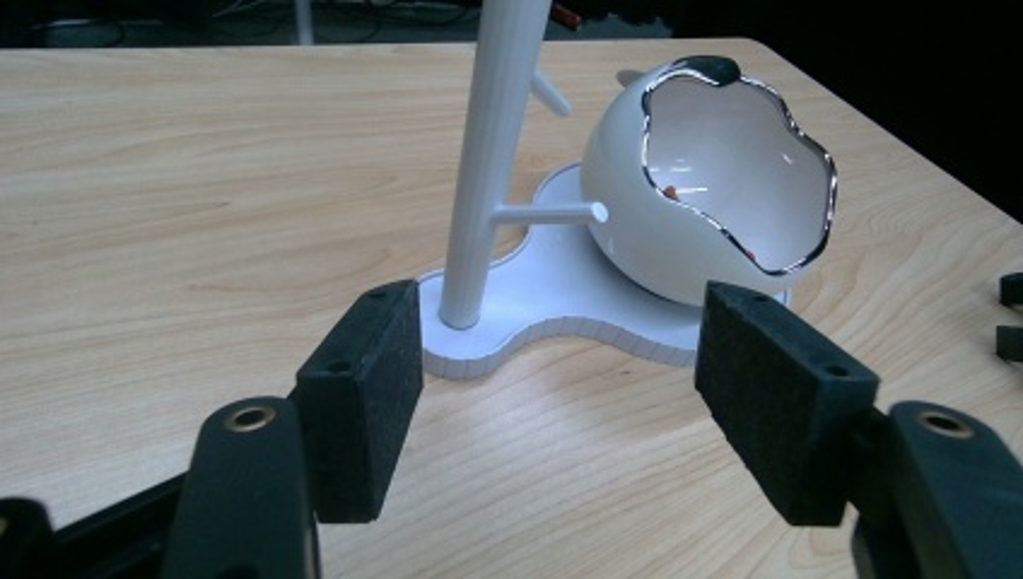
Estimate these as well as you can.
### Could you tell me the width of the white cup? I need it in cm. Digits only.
12.2

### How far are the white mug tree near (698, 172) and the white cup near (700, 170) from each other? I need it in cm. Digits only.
0.2

